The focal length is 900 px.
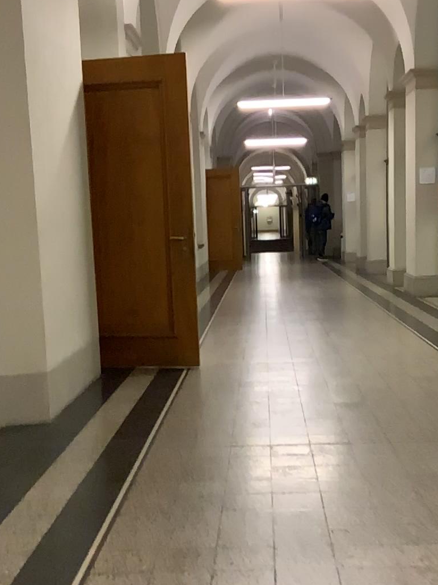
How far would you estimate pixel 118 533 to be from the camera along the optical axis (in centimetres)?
325

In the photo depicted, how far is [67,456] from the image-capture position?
432cm

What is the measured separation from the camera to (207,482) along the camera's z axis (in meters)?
3.82

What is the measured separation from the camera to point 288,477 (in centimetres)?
384

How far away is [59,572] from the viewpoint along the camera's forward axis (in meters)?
2.90

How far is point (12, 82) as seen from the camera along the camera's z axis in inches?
200
